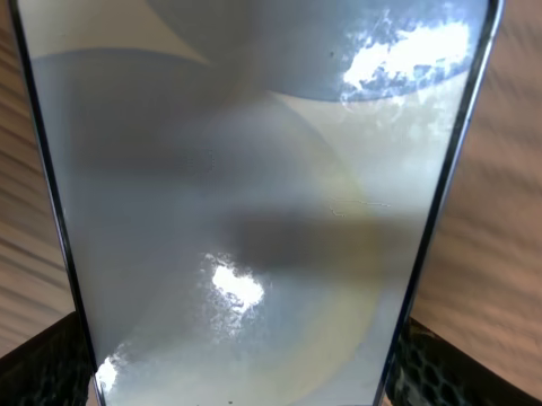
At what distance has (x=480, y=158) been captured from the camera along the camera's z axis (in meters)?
0.078

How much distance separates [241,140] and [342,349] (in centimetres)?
5.4

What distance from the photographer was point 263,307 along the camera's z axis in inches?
3.13

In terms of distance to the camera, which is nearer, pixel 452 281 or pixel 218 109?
pixel 218 109

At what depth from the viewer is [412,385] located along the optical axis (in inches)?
3.30

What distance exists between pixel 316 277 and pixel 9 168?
0.070 metres

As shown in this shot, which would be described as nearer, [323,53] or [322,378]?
[323,53]

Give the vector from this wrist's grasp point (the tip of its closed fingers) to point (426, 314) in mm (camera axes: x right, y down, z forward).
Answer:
(47, -5, 2)

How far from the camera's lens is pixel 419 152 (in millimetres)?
66

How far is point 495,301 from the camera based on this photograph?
0.096 m

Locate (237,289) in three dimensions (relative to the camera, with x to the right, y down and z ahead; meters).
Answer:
(-0.007, 0.018, 0.078)

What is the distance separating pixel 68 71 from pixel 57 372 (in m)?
0.059

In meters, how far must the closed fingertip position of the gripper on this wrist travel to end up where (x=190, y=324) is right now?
0.019

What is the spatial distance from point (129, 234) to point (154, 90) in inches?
1.13

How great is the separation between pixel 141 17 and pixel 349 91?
0.035 m

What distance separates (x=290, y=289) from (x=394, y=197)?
0.028m

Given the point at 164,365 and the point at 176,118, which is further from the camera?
the point at 164,365

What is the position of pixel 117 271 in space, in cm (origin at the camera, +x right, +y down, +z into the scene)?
(-3.2, 1.4, 7.5)

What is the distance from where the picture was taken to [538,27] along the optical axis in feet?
0.221

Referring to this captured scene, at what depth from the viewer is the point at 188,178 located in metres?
0.068

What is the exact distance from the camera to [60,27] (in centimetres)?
5.6

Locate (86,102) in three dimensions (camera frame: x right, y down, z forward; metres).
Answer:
(-0.032, -0.017, 0.061)

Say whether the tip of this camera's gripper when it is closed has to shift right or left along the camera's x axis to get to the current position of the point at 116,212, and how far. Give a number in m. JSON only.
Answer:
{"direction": "left", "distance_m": 0.023}

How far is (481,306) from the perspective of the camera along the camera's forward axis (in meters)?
0.096
